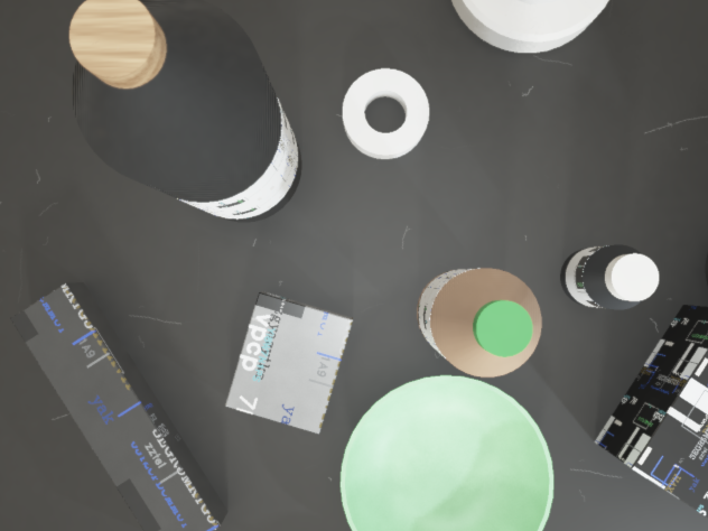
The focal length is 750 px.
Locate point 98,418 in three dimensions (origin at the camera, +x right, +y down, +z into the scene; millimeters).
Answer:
(-182, 109, 534)

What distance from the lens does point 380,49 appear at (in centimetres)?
57.5

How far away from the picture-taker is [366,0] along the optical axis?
575 millimetres

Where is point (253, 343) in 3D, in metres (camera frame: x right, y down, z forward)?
(-0.073, 0.056, 0.544)

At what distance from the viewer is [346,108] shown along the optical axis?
1.821ft

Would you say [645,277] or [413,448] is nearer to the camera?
[645,277]

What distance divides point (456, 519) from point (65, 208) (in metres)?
0.379

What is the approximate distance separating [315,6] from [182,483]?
1.207 ft

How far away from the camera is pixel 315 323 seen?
54.4 centimetres

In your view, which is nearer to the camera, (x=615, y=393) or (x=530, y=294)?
(x=530, y=294)

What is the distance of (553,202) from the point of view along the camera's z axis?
0.573 metres

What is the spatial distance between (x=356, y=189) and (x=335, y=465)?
0.211 m

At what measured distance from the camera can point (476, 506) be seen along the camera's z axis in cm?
56.6

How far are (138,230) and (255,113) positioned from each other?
0.880 ft

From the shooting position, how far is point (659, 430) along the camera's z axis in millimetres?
493

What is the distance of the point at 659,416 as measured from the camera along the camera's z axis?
1.641 feet

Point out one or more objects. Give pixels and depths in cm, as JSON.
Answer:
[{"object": "bottle", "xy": [183, 104], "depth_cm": 30.1}, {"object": "bowl", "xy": [447, 463], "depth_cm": 56.6}]

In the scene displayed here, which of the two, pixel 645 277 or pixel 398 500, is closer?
pixel 645 277
